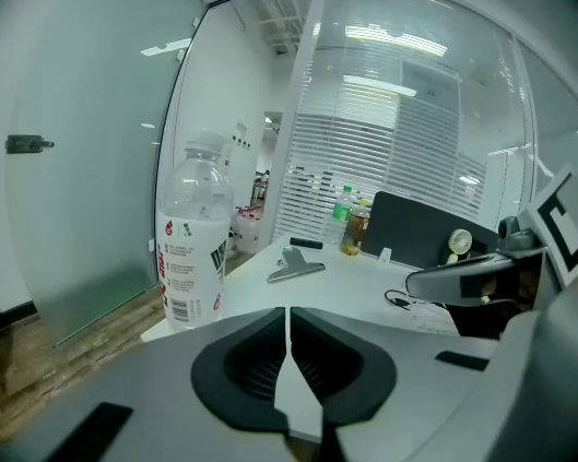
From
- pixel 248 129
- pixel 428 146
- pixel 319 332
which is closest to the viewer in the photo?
pixel 319 332

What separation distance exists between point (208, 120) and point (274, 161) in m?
1.443

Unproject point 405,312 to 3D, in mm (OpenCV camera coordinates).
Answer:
(251, 176, 291)

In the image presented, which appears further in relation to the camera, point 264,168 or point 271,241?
point 264,168

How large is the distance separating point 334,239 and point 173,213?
22.72 inches

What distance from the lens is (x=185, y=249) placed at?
0.360 feet

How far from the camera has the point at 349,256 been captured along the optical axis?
1.885 feet

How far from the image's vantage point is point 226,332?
71 mm

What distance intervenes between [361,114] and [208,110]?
1.625m

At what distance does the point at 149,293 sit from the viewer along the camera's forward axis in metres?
1.043

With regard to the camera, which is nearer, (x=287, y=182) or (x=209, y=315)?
(x=209, y=315)

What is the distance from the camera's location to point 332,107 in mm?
592

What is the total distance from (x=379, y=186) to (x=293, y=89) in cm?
54.7

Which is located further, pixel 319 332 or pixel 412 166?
pixel 412 166

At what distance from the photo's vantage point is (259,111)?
232.1 cm

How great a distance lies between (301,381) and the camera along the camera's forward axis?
0.473 ft

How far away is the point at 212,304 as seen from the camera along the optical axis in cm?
13.9

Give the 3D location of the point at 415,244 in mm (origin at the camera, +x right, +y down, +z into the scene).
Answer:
(477, 50, 533)

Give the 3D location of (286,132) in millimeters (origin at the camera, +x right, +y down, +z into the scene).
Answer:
(-8, -404, 617)

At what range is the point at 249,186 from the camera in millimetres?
2750

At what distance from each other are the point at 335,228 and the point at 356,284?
25.6cm

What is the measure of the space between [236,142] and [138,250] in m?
1.798

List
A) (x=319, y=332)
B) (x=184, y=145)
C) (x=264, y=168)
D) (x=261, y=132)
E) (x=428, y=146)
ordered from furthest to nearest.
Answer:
(x=264, y=168)
(x=261, y=132)
(x=184, y=145)
(x=428, y=146)
(x=319, y=332)
